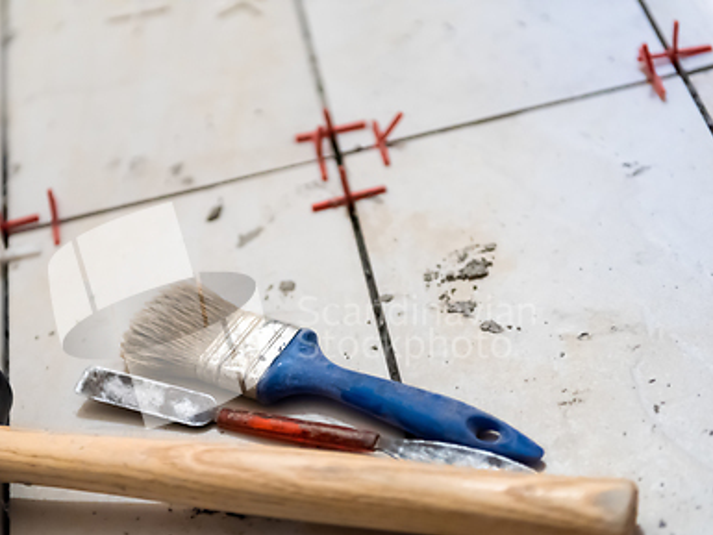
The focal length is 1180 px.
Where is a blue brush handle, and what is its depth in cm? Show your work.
Pixel: (389, 400)
Opposite edges: (275, 363), (541, 452)
Apparent span = sqrt((541 - 275)^2 + (452 - 363)^2) = 280 px
True span: about 11.7 cm
Distance = focal length * true span / apparent span = 1180 * 11.7 / 280 = 49.3 cm
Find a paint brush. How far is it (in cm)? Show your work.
Pixel: (295, 371)
Opposite edges: (136, 319), (543, 452)
Apparent span = sqrt((543 - 136)^2 + (452 - 319)^2) = 428 px
True span: about 18.6 cm
Distance = focal length * true span / apparent span = 1180 * 18.6 / 428 = 51.3 cm
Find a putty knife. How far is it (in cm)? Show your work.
Pixel: (273, 423)
Opposite edges: (76, 385), (532, 471)
Apparent span = sqrt((532 - 76)^2 + (471 - 385)^2) = 464 px
True span: about 20.1 cm
Distance = focal length * true span / apparent span = 1180 * 20.1 / 464 = 51.1 cm
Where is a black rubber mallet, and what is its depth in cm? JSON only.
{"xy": [187, 472], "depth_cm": 46.4}
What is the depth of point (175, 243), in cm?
58.7
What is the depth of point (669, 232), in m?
0.534
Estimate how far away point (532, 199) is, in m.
0.562
